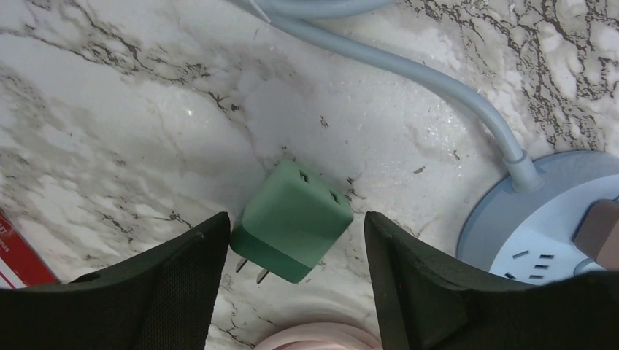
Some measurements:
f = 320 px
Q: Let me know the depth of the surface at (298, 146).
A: about 0.151 meters
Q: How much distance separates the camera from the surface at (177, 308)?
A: about 0.087 meters
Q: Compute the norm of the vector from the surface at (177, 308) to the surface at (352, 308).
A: about 0.133 meters
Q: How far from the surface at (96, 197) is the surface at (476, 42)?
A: about 0.192 meters
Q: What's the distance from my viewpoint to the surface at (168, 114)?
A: about 0.141 meters
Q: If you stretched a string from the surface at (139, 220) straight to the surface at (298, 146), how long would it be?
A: about 0.091 meters
